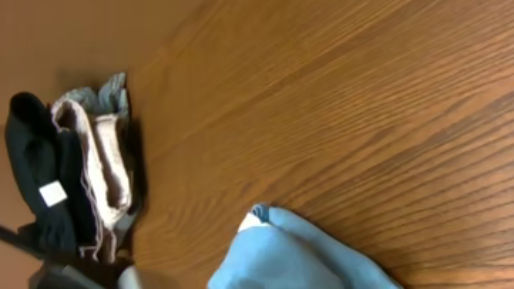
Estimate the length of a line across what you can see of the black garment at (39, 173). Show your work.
Physical size ≈ 10.1 cm
Endpoints: (14, 178), (82, 167)
Size in pixels = sqrt((82 - 14)^2 + (178 - 167)^2) = 69 px
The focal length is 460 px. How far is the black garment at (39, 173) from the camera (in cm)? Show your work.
Depth = focal length * physical size / size in pixels = 460 * 10.1 / 69 = 67.3 cm
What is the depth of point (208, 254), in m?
0.559
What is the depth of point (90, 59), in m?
0.684
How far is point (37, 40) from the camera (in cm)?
60.2
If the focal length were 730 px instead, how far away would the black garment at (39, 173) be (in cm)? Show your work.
Depth = focal length * physical size / size in pixels = 730 * 10.1 / 69 = 106.9 cm
